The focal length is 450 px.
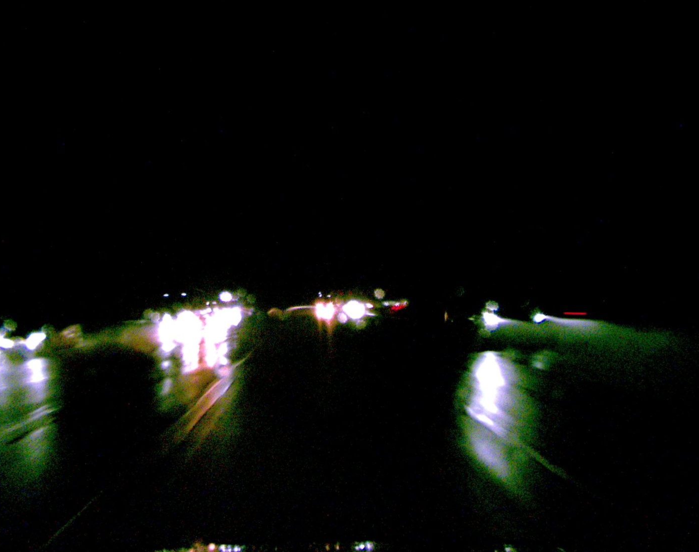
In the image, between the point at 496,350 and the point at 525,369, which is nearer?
the point at 525,369

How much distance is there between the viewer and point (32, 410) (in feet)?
23.2

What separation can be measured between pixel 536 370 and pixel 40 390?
11206 millimetres

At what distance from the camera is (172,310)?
4393cm

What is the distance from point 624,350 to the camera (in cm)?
1524

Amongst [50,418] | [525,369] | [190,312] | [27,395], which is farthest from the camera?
[190,312]

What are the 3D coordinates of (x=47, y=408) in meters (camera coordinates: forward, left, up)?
(7.15, 5.19, -2.27)

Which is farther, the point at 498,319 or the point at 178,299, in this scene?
the point at 178,299

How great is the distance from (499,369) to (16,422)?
10078mm

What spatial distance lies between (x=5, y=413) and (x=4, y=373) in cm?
644

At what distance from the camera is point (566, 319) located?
2125cm

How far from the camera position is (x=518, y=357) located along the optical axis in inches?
533

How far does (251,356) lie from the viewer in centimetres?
1463

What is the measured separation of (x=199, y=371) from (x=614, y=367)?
10099 millimetres

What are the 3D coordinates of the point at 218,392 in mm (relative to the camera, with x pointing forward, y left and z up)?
(8599, 2584, -2292)

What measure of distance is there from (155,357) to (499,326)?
43.3 feet

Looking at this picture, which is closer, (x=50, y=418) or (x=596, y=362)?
(x=50, y=418)

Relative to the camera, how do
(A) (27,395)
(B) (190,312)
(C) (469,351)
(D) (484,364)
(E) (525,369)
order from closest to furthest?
(A) (27,395)
(E) (525,369)
(D) (484,364)
(C) (469,351)
(B) (190,312)

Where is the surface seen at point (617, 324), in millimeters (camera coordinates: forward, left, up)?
(17543, -9616, -1820)

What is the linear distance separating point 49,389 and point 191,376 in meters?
3.06

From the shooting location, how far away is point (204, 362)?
13.0 m

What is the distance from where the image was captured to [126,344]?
20990 millimetres

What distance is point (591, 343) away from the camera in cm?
1810
